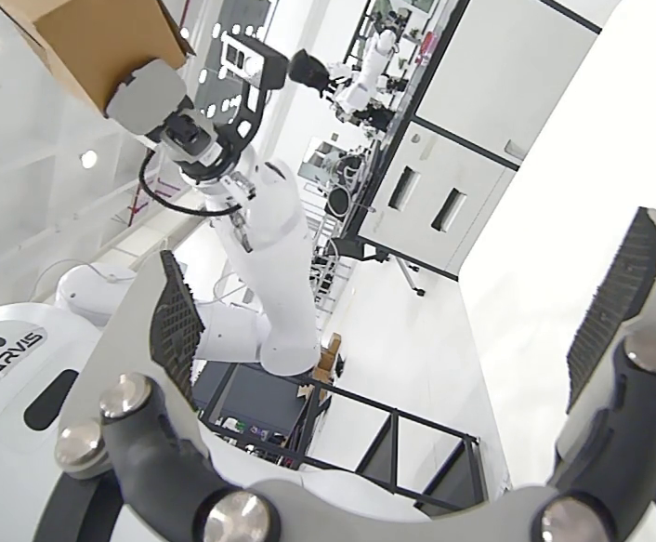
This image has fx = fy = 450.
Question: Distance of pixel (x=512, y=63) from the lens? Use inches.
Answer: approximately 36.6 in

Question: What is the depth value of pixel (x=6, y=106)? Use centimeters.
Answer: approximately 410.5 cm

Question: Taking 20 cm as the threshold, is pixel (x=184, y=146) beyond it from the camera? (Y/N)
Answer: Y

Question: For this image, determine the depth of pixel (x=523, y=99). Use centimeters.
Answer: approximately 96.1 cm

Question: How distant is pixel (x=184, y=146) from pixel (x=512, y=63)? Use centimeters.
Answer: approximately 82.1 cm

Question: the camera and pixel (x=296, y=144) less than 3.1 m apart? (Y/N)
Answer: N

